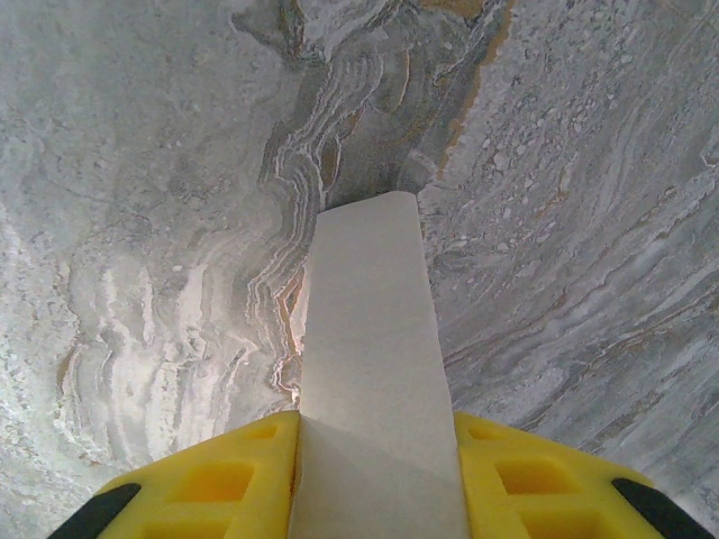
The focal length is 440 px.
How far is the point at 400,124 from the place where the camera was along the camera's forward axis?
12.5 cm

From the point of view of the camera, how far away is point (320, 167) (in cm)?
12.7

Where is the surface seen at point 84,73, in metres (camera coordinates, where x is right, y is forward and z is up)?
(-0.062, 0.097, 0.044)

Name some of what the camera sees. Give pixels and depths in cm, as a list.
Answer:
- box (371, 338): 9.3 cm

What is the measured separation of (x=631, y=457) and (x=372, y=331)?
1.319ft

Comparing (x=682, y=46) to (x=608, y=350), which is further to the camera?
(x=608, y=350)

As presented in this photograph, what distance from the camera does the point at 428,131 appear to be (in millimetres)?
129

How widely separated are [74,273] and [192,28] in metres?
0.078

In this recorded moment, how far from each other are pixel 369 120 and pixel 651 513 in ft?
0.342

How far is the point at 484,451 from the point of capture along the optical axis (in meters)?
0.071

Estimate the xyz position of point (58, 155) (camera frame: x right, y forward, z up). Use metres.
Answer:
(-0.075, 0.106, 0.028)

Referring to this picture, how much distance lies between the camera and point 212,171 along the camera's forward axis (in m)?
0.119

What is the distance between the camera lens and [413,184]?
0.140 metres

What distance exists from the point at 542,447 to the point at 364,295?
0.158 ft

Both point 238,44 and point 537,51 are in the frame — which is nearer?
point 238,44

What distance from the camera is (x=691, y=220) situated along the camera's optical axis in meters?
0.188

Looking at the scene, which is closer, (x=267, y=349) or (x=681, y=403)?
(x=267, y=349)

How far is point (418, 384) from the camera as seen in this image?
8.3 cm
